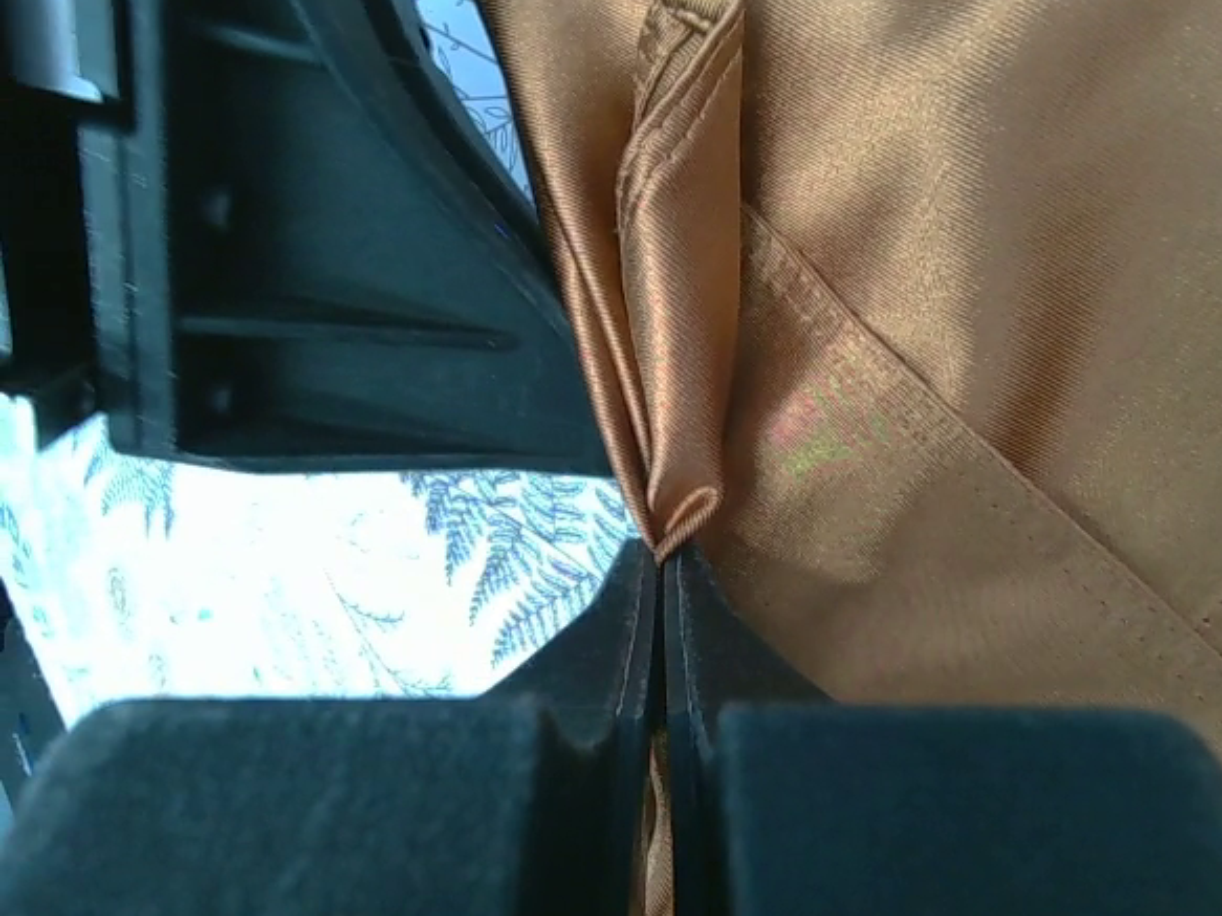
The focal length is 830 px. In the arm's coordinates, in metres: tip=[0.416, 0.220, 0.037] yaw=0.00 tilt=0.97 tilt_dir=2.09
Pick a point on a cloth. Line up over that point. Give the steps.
Cloth: at (948, 237)
Where the gripper would land: (714, 544)
Gap right in the picture ≈ 0.047 m
Gap up in the picture ≈ 0.054 m
Picture right, in the arm's axes = (cos(yaw), sin(yaw)) = (cos(0.00), sin(0.00)) = (1.000, 0.000)
Picture up, in the arm's axes = (-sin(yaw), cos(yaw)) = (0.000, 1.000)
Move = gap right × picture right + gap up × picture up = 0.047 × (1.000, 0.000) + 0.054 × (0.000, 1.000) = (0.047, 0.054) m
New position = tip + move = (0.416, 0.220) + (0.047, 0.054) = (0.463, 0.274) m
Distance to move = √(0.047² + 0.054²) = 0.072 m
Lined up before moving (within 0.02 m)? 0.072 ≥ 0.02, so no
